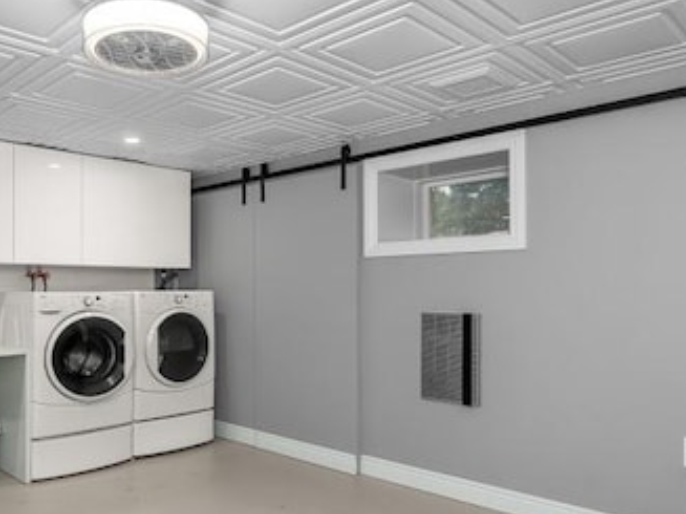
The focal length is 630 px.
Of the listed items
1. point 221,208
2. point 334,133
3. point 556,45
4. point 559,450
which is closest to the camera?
point 556,45

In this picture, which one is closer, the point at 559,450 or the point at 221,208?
the point at 559,450

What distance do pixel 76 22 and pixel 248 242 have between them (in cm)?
263

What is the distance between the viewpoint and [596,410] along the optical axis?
10.6ft

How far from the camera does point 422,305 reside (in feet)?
12.6

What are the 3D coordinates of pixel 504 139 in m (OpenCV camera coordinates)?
(0.83, -0.62, 3.60)

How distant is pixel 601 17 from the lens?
8.33 feet

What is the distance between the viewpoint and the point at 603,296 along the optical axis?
3.25 meters

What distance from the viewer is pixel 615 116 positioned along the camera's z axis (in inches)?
129

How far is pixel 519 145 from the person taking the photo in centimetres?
354

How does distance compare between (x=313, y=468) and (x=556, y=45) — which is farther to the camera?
(x=313, y=468)

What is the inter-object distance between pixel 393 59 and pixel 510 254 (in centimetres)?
129

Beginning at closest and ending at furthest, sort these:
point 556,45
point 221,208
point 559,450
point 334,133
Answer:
1. point 556,45
2. point 559,450
3. point 334,133
4. point 221,208

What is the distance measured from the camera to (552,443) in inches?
131

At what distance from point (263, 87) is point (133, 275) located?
97.1 inches

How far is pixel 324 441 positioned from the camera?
13.8ft

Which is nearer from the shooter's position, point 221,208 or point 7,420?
point 7,420

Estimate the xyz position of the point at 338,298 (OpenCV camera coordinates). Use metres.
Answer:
(-0.05, 0.29, 4.20)

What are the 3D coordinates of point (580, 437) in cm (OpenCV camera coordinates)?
(114, 90, 327)

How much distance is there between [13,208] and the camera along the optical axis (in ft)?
12.6

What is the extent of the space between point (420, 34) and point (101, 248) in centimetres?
279

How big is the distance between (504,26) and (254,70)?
1.03 metres

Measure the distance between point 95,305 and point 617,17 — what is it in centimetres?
313
